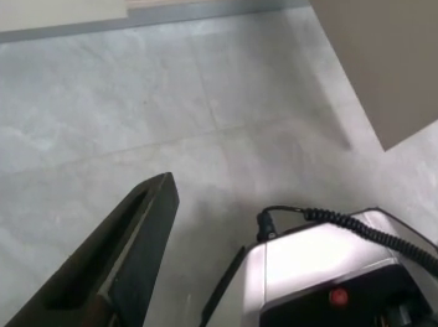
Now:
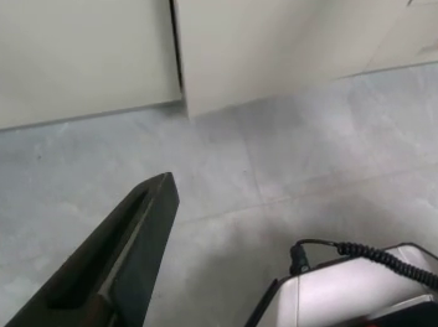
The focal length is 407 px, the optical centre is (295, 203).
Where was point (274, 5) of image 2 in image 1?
out of view
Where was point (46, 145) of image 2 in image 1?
out of view
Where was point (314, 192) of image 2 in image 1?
[269, 120]
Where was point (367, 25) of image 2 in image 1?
out of view
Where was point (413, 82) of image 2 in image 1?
hidden
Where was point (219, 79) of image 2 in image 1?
out of view
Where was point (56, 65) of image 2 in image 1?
out of view
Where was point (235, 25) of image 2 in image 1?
out of view
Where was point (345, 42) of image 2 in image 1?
out of view
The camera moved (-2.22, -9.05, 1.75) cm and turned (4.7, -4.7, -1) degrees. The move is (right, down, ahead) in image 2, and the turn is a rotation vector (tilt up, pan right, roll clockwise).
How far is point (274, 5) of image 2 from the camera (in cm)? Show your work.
Match in image 1: out of view, so can't triangulate
Depth ≈ 60.5 cm
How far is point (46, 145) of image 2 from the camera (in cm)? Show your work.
Match in image 1: out of view, so can't triangulate
Depth ≈ 83.0 cm
